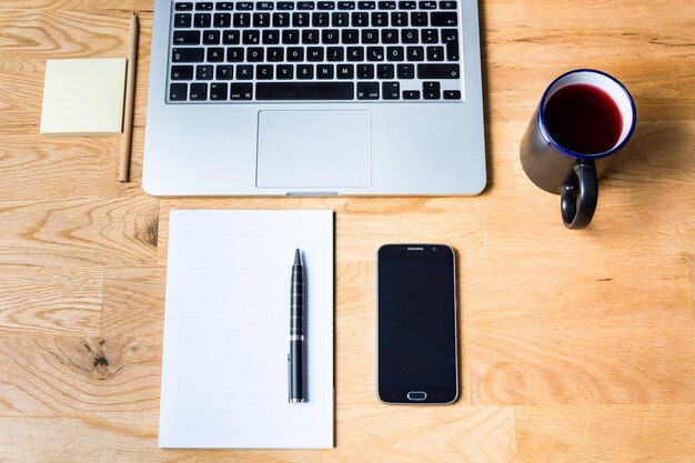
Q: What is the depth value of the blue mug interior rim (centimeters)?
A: Roughly 71.8 cm.
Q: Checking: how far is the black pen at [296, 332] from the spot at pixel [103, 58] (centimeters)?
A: Roughly 33.2 cm.
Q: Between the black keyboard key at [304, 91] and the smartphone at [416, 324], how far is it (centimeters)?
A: Roughly 24.0 cm.
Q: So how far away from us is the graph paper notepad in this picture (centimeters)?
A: Roughly 77.5 cm.
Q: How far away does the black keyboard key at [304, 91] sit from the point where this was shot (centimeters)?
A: Roughly 80.8 cm.
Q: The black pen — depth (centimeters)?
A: Roughly 76.0 cm.
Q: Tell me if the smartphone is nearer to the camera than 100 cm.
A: Yes.
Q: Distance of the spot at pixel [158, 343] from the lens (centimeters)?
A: Roughly 77.7 cm.
